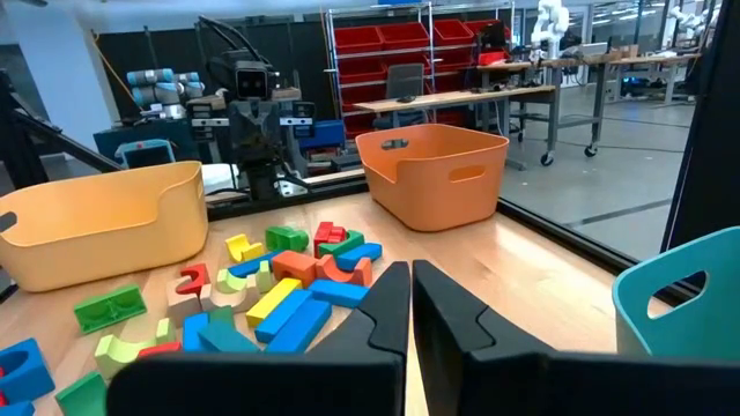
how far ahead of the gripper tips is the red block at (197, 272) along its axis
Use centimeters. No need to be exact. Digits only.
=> 31
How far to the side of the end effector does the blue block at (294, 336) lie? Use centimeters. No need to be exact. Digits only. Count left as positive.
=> +8
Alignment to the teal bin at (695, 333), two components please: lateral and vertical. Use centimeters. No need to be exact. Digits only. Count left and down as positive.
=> -20, +11
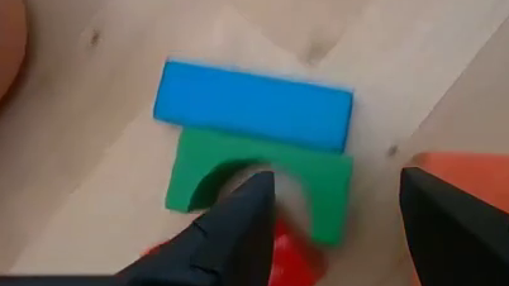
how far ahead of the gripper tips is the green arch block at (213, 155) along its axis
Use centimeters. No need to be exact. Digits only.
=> 3
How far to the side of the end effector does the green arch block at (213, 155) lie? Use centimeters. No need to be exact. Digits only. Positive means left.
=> +4
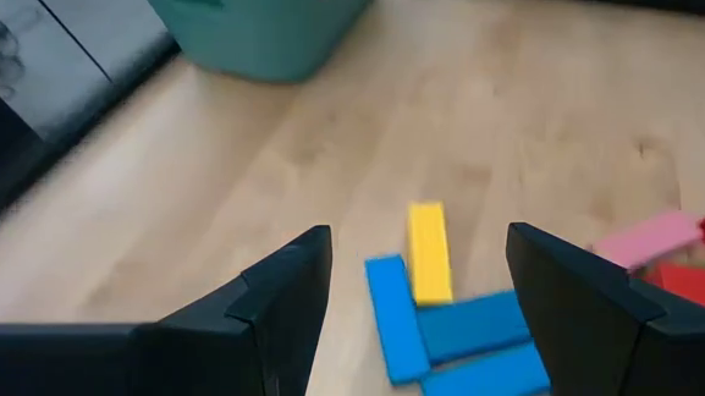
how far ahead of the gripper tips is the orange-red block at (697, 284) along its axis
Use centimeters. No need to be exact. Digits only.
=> 7
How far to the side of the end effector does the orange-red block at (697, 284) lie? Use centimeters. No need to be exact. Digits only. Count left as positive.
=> -15
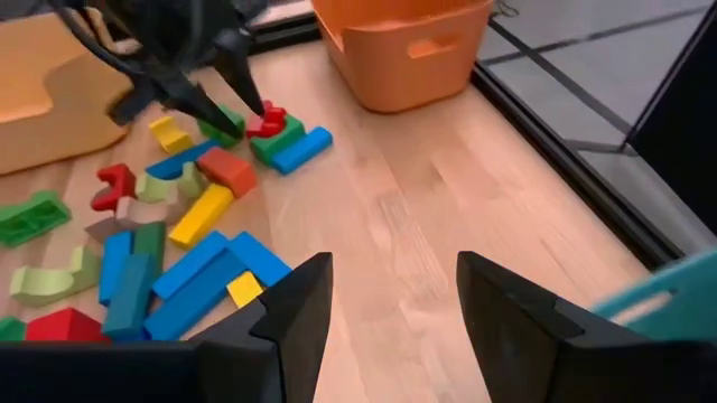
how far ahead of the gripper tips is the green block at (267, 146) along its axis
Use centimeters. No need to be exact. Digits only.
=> 31
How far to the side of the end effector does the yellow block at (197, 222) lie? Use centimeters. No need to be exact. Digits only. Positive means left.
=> +18
